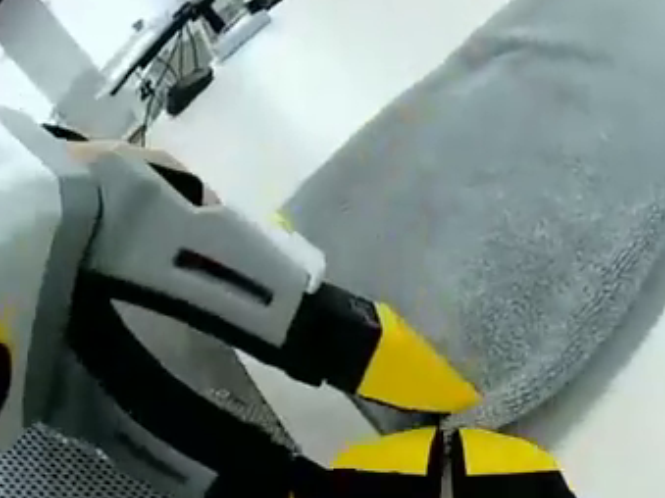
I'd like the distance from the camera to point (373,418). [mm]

159 millimeters

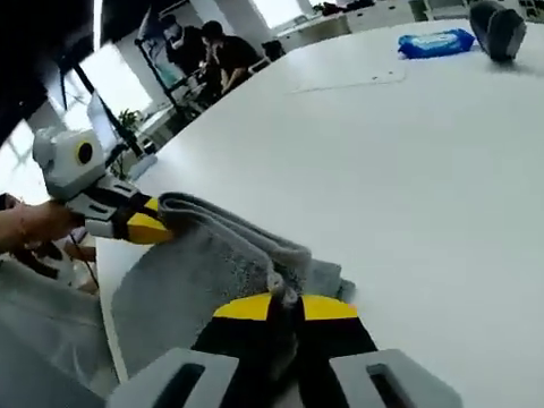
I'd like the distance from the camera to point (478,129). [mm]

172 millimeters

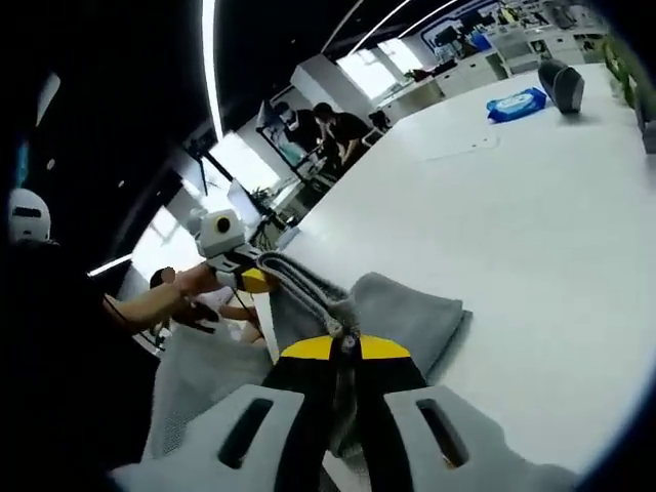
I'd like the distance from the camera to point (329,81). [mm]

3531 millimeters

